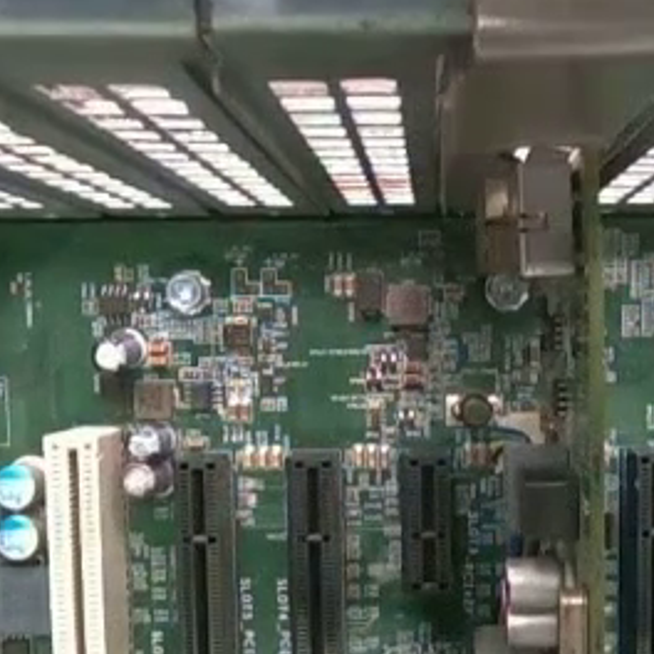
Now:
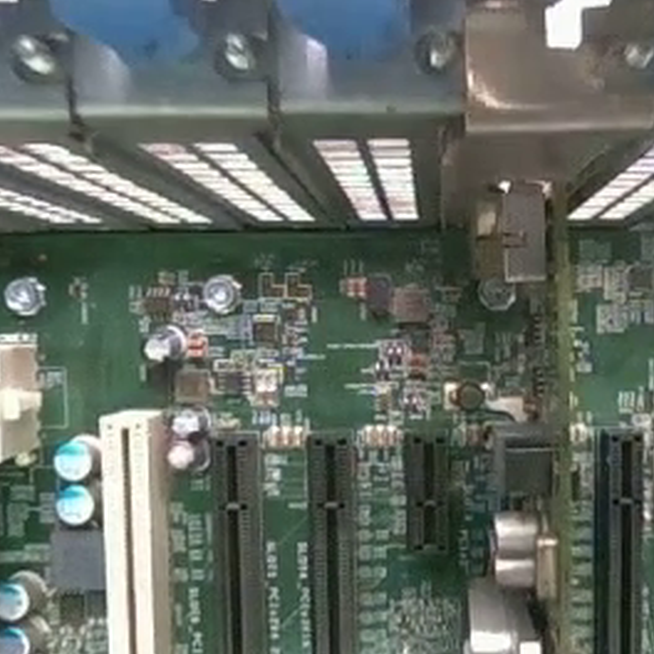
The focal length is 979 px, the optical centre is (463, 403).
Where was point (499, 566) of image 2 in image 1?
[511, 620]
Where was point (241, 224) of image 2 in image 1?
[207, 209]
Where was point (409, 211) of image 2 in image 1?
[404, 194]
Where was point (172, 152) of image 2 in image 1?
[87, 101]
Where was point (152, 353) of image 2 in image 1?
[105, 361]
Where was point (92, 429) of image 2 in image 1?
[37, 450]
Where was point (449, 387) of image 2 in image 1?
[451, 400]
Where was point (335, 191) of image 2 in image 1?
[312, 167]
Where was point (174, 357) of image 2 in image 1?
[132, 366]
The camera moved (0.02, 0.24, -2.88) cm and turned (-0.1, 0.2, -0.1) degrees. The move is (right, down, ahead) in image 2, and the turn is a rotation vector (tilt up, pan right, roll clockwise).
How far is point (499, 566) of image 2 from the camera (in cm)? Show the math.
Match in image 1: (511, 620)
Lens distortion: small
Corrected for the turn = (511, 620) rotated by (0.1, -0.2, 0.1) degrees = (507, 618)
Disparity in y = 618 − 566 = 52 px
Pixels from centre = 618 − 403 = 215 px
Depth = (focal length × move down − pixels from centre × move ahead) / disparity = (979 × 0.24 − 215 × (-2.88)) / 52 = (234.96 − (-619.2)) / 52 = 854.16 / 52 = 16.4 cm
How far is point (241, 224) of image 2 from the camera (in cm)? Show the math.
Match in image 1: (207, 209)
Lens distortion: small
Corrected for the turn = (207, 209) rotated by (0.1, -0.2, 0.1) degrees = (204, 207)
Disparity in x = 204 − 241 = -37 px
Pixels from centre = 204 − 463 = -259 px
Depth = (focal length × move right − pixels from centre × move ahead) / disparity = (979 × 0.02 − (-259) × (-2.88)) / (-37) = (19.58 − 745.92) / (-37) = -726.34 / (-37) = 19.6 cm
